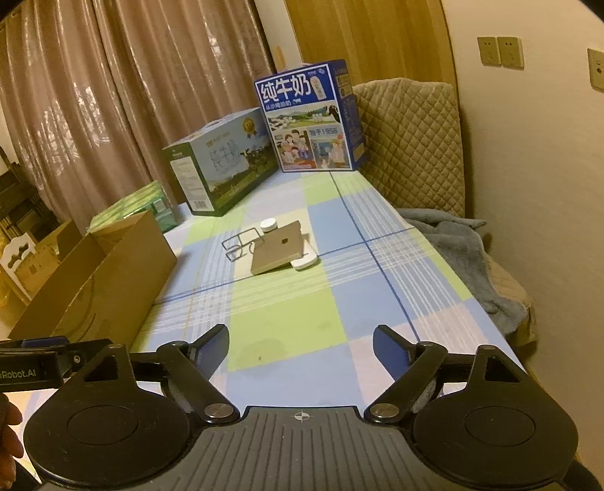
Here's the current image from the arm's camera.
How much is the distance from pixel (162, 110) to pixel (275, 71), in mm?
664 millimetres
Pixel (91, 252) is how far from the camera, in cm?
52.2 centimetres
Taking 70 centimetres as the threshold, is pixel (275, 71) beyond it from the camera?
Yes
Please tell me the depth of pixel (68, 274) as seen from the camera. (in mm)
450 millimetres
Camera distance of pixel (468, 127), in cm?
75.8 centimetres
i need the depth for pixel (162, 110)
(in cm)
128.4 centimetres
